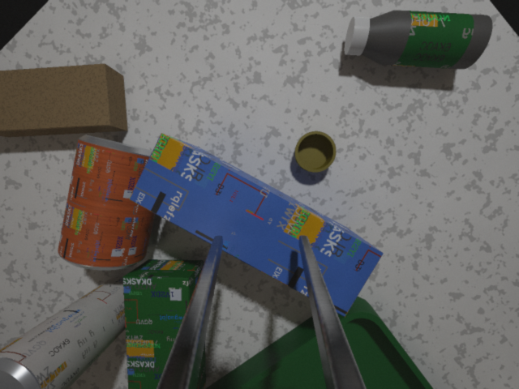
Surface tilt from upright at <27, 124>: 90 degrees
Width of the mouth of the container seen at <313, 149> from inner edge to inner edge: 3.4 centimeters
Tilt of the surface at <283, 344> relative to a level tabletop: 90 degrees
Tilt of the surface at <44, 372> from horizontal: 90 degrees
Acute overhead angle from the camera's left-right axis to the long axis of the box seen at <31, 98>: 2 degrees
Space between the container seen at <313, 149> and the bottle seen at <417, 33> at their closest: 7.6 centimeters
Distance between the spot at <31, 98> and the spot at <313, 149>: 28.3 centimeters
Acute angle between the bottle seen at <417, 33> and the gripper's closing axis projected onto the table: 5 degrees
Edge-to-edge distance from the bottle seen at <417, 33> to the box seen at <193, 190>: 14.5 centimeters
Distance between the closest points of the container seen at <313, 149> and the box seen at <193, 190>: 3.1 centimeters
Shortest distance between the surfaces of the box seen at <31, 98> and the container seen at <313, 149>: 18.0 centimeters
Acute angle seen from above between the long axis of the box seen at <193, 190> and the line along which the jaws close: 28 degrees
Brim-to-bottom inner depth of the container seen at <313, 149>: 2.0 centimeters
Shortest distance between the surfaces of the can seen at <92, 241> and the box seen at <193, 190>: 0.5 centimeters
